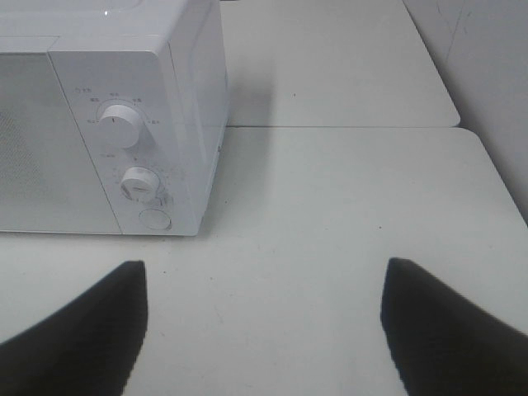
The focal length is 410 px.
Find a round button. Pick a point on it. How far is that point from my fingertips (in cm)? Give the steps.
Where the fingertips would meet: pixel (264, 288), depth ≈ 12.0 cm
Round button: pixel (154, 219), depth ≈ 48.1 cm
Ahead = object depth - fingertip depth = 48.1 - 12.0 = 36.1 cm
Right of the fingertips ≈ -12.7 cm
Down from the fingertips ≈ 1.2 cm
Total distance = √(ahead² + right² + down²) = √(36.1² + (-12.7)² + 1.2²) = 38.3 cm
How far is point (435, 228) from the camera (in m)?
0.52
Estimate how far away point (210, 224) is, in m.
0.53
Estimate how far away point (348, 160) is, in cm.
61.7
